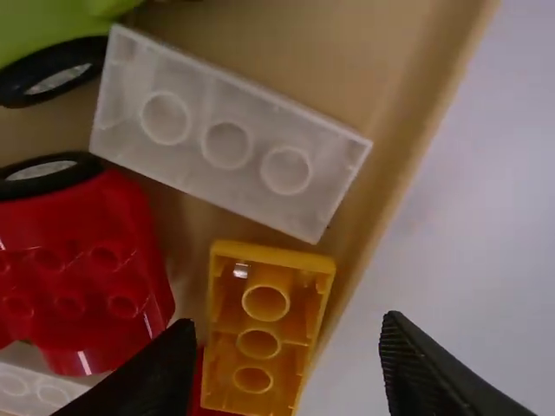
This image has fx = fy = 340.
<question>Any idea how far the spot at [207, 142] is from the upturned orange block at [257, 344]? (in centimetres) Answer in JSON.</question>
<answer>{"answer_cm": 6.4}</answer>
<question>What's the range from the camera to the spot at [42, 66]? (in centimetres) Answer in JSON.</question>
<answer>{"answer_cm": 6.8}</answer>
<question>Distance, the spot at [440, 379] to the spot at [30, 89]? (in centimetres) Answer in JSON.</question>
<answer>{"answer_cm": 10.0}</answer>
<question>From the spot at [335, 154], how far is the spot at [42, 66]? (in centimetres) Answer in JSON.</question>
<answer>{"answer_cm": 6.6}</answer>
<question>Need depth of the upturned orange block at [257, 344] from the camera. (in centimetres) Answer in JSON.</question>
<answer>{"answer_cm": 10.6}</answer>
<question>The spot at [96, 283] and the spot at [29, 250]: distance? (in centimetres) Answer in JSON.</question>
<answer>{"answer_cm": 1.8}</answer>
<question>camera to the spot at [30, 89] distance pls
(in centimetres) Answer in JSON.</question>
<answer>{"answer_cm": 7.2}</answer>
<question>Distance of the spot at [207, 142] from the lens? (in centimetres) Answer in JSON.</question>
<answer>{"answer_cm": 8.4}</answer>
